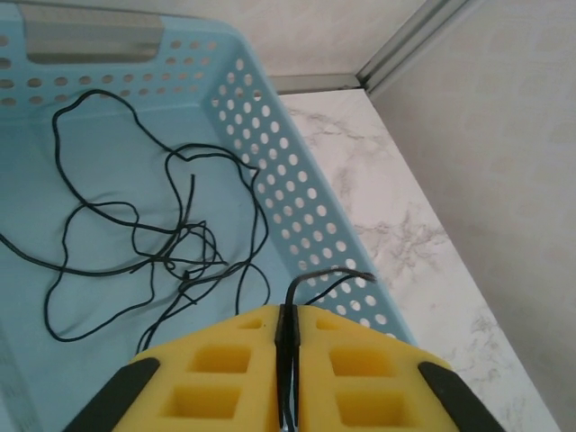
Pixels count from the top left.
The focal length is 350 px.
Q: Distance of the metal frame post at (405, 45) from the lens (centimeters)?
A: 48.3 cm
Q: Looking at this photo, what's the depth of the blue basket at (270, 171) (centimeters)?
A: 28.6 cm
Q: From where this photo was taken, how far away is the surface at (496, 94) (centimeters)?
A: 44.1 cm
Q: depth from camera for the surface at (539, 362)
Answer in centimeters.
A: 48.4 cm
Q: From the camera, how far is the surface at (399, 313) (centimeters)?
A: 24.3 cm
Q: For this photo, is the surface at (186, 407) or the surface at (27, 77) closer to the camera?
A: The surface at (186, 407)
